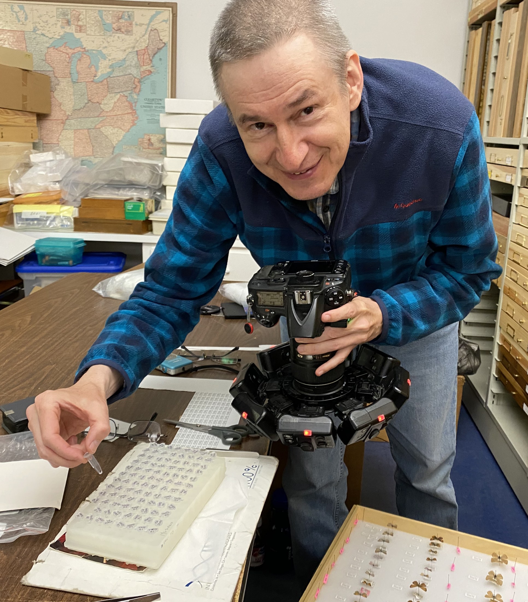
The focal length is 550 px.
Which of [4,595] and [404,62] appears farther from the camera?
[404,62]

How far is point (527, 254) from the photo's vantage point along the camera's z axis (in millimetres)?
1995

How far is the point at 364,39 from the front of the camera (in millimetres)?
2842

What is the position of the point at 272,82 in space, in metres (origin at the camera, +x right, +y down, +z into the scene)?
(0.01, -0.30, 0.77)

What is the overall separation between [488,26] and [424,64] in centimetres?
44

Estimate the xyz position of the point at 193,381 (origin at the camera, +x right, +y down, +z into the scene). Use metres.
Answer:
(-0.16, 0.18, 1.24)

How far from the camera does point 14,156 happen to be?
2.83m

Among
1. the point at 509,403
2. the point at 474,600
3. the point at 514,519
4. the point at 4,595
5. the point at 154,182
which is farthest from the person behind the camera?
the point at 154,182

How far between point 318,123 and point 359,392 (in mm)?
406

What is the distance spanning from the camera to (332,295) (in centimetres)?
76

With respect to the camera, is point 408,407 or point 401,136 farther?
point 408,407

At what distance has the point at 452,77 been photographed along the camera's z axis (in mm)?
2883

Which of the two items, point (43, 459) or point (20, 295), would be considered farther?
point (20, 295)

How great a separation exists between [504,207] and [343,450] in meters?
1.45

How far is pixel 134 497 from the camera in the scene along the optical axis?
794 mm

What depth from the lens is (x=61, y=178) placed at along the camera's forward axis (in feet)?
9.55

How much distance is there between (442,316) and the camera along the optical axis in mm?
1050

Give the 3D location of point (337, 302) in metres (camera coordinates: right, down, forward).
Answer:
(0.10, 0.00, 0.77)

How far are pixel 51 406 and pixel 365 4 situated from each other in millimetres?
2742

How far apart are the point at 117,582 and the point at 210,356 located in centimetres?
73

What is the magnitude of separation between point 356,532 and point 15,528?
60cm

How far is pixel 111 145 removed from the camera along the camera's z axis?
3053 millimetres

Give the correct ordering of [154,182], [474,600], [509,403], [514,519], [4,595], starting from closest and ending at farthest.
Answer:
[4,595] → [474,600] → [514,519] → [509,403] → [154,182]
